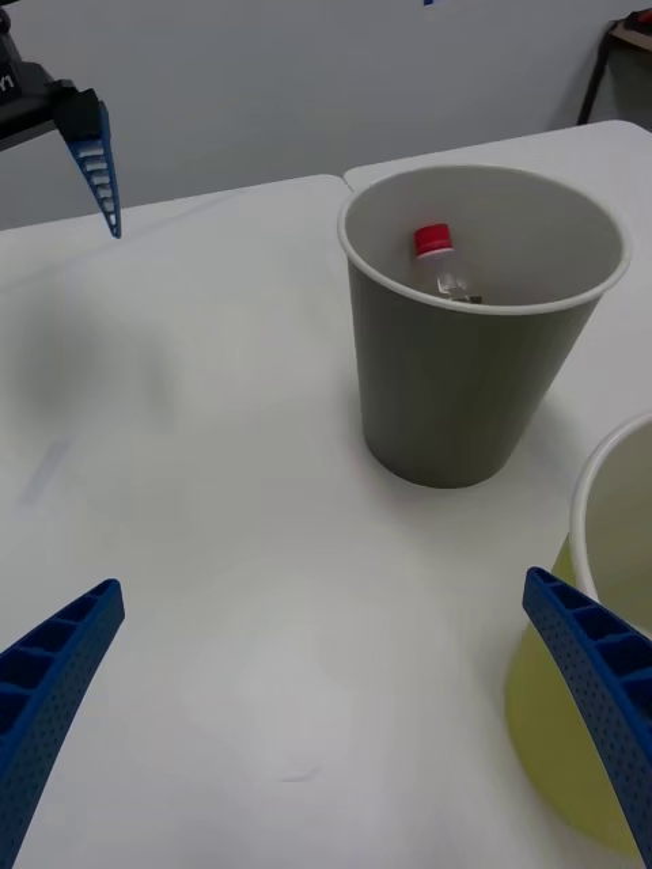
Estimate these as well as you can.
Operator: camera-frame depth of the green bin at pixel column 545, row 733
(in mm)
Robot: It's about 312 millimetres away.
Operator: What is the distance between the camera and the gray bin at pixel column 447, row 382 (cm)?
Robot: About 39.3 centimetres.
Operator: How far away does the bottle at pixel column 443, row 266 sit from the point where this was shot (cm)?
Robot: Around 46.7 centimetres.
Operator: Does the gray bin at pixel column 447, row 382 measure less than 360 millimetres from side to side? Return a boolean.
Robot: True
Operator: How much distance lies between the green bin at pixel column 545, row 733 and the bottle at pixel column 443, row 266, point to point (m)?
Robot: Roughly 0.361 metres.
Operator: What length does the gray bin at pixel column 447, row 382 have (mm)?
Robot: Maybe 255 millimetres.
